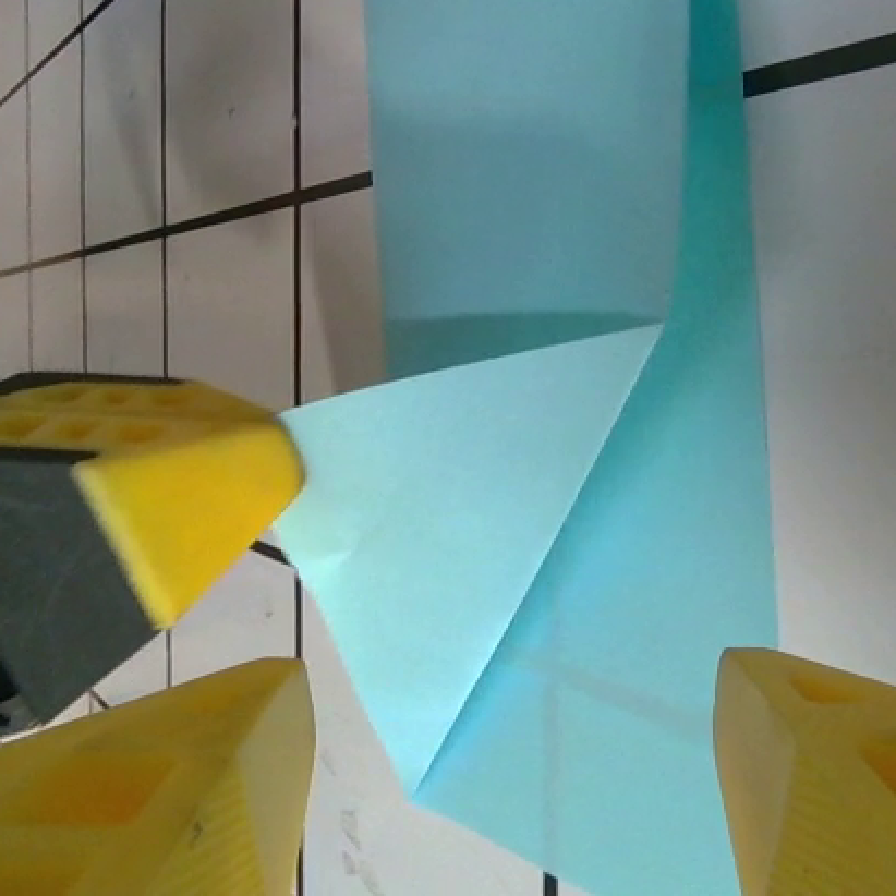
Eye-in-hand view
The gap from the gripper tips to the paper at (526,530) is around 6.3 centimeters.
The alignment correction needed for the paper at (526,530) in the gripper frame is 0.4 centimeters to the right and 2.1 centimeters down.
